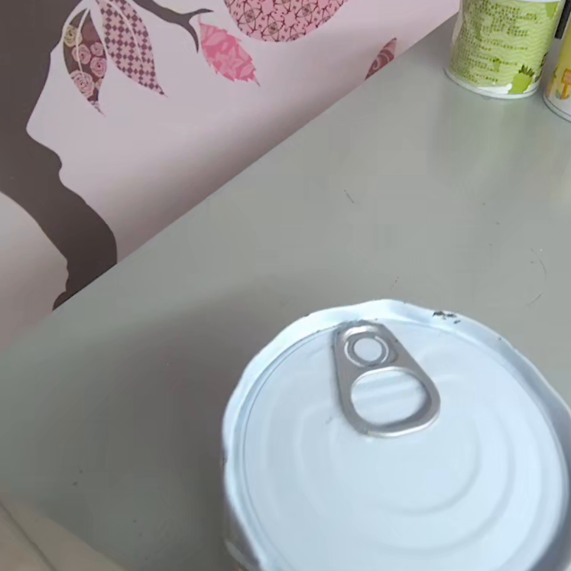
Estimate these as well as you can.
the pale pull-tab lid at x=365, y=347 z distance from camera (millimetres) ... 119
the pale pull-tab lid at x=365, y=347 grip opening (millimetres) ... 20
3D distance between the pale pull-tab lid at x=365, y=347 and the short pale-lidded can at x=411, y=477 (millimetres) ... 31
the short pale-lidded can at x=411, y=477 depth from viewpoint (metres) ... 0.10
